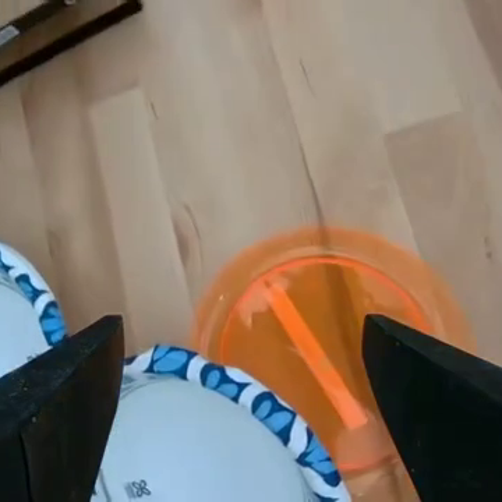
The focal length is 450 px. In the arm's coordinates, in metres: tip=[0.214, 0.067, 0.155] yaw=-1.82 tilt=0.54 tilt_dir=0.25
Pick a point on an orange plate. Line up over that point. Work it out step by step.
Orange plate: pixel (349, 335)
Where the gripper would land: (300, 316)
Gap right in the picture ≈ 0.026 m
Gap up in the picture ≈ -0.011 m
Picture right, in the arm's axes = (cos(yaw), sin(yaw)) = (cos(-1.82), sin(-1.82)) = (-0.247, -0.969)
Picture up, in the arm's axes = (-sin(yaw), cos(yaw)) = (0.969, -0.247)
Move = gap right · picture right + gap up · picture up = 0.026 · (-0.247, -0.969) + (-0.011) · (0.969, -0.247) = (-0.017, -0.022) m
New position = tip + move = (0.214, 0.067) + (-0.017, -0.022) = (0.197, 0.045) m
Length of the move = √((-0.017)² + (-0.022)²) = 0.028 m
Already lined up (within 0.02 m)? 0.028 ≥ 0.02, so no
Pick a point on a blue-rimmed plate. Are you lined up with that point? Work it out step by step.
Blue-rimmed plate: pixel (181, 446)
Where the gripper would land: (300, 316)
Gap right in the picture ≈ -0.071 m
Gap up in the picture ≈ -0.079 m
Picture right, in the arm's axes = (cos(yaw), sin(yaw)) = (cos(-1.82), sin(-1.82)) = (-0.247, -0.969)
Picture up, in the arm's axes = (-sin(yaw), cos(yaw)) = (0.969, -0.247)
Move = gap right · picture right + gap up · picture up = -0.071 · (-0.247, -0.969) + (-0.079) · (0.969, -0.247) = (-0.059, 0.088) m
New position = tip + move = (0.214, 0.067) + (-0.059, 0.088) = (0.155, 0.155) m
Length of the move = √((-0.059)² + 0.088²) = 0.106 m
Lined up (within 0.02 m)? 0.106 ≥ 0.02, so no
